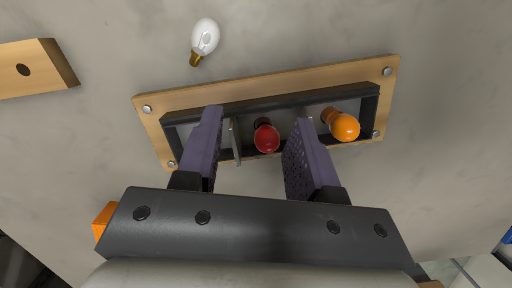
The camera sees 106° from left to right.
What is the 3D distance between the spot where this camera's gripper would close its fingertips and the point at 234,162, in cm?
12.3

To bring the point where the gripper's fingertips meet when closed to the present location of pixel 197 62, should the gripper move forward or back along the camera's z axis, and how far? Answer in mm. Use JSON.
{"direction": "forward", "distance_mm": 65}

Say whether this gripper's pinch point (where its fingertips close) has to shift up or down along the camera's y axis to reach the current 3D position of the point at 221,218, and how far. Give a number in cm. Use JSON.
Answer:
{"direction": "down", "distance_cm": 3.0}

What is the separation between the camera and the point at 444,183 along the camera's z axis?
310 mm

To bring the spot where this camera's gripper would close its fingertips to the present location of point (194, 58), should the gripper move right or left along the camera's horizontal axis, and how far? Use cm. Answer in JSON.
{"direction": "left", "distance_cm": 6.1}

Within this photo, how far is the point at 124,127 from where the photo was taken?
236mm

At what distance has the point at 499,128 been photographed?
0.26 m

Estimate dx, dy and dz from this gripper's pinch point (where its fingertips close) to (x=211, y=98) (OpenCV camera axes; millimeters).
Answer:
(-47, -41, 73)

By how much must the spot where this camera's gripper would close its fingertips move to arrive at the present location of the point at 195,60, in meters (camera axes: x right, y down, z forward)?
(-0.060, -0.076, 0.062)

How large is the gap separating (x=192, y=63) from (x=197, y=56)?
0.034 feet

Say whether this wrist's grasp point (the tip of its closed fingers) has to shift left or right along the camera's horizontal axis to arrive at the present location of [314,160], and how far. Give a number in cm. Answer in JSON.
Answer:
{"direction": "right", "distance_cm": 2.9}

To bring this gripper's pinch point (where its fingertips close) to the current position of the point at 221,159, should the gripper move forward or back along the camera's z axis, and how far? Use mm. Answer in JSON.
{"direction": "forward", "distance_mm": 77}

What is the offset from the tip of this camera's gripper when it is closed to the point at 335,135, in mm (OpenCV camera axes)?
(74, -1, 48)

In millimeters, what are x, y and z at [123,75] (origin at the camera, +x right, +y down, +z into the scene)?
(-142, -73, 207)

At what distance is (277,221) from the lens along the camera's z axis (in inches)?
2.49

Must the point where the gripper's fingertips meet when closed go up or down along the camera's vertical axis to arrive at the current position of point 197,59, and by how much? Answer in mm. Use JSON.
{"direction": "up", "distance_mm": 77}

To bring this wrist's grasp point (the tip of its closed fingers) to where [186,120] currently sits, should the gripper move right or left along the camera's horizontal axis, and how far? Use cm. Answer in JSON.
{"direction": "left", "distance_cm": 6.7}

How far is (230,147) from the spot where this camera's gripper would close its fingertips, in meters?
0.10
